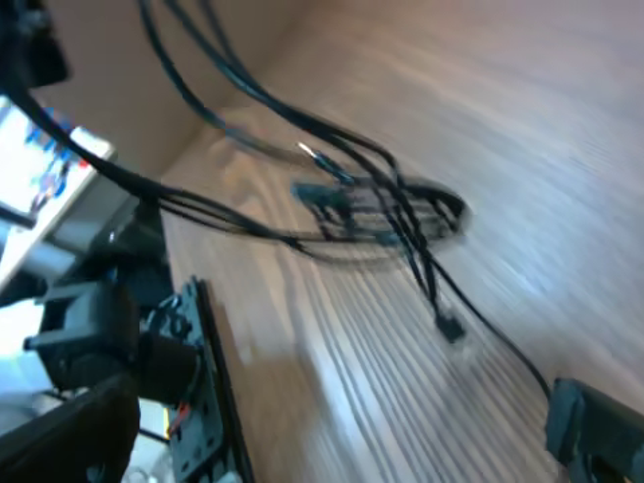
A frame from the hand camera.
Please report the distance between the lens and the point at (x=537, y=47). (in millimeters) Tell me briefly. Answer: The point at (x=537, y=47) is at a depth of 376 mm.
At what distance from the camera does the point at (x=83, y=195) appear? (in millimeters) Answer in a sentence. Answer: The distance between the lens and the point at (x=83, y=195) is 2086 mm.
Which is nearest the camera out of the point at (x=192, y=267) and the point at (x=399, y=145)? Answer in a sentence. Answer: Measured from the camera, the closer of the point at (x=192, y=267) and the point at (x=399, y=145) is the point at (x=399, y=145).
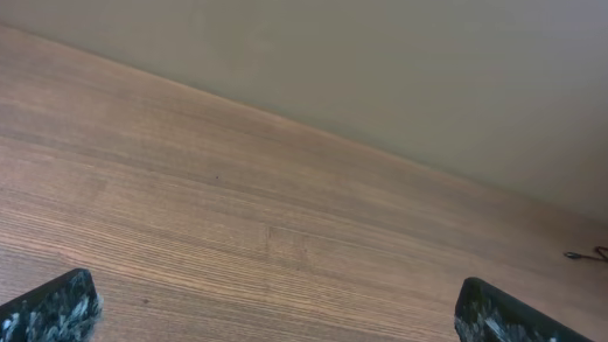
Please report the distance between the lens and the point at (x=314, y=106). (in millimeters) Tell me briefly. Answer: The point at (x=314, y=106) is at a depth of 641 mm.
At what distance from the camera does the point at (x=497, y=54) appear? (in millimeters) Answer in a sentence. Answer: The distance between the lens and the point at (x=497, y=54) is 620 mm.
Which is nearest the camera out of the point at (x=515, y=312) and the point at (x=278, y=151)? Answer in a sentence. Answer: Measured from the camera, the closer of the point at (x=515, y=312) and the point at (x=278, y=151) is the point at (x=515, y=312).
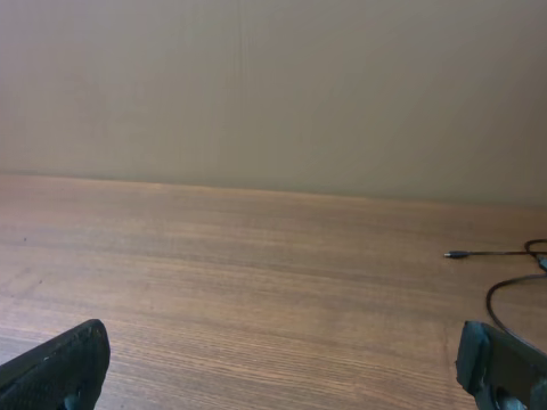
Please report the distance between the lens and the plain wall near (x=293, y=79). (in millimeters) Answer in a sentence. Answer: The plain wall near (x=293, y=79) is at a depth of 578 mm.
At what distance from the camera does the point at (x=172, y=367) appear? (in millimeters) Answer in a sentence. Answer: The distance between the lens and the point at (x=172, y=367) is 319 mm.
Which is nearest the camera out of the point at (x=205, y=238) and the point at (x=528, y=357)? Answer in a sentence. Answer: Measured from the camera, the closer of the point at (x=205, y=238) and the point at (x=528, y=357) is the point at (x=528, y=357).
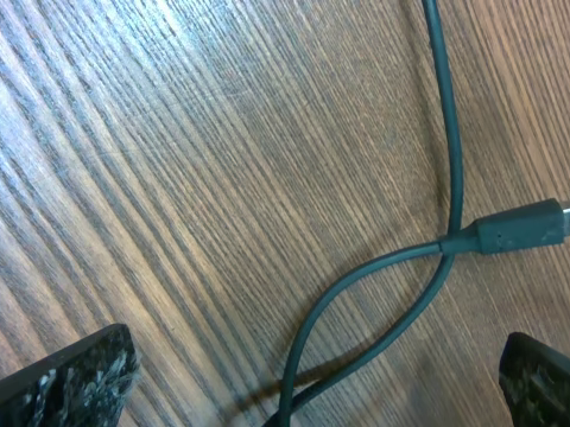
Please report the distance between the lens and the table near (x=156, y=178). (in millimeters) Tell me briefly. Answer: The table near (x=156, y=178) is at a depth of 121 mm.
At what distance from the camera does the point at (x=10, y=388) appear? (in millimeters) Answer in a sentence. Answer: The distance between the lens and the point at (x=10, y=388) is 67 mm.
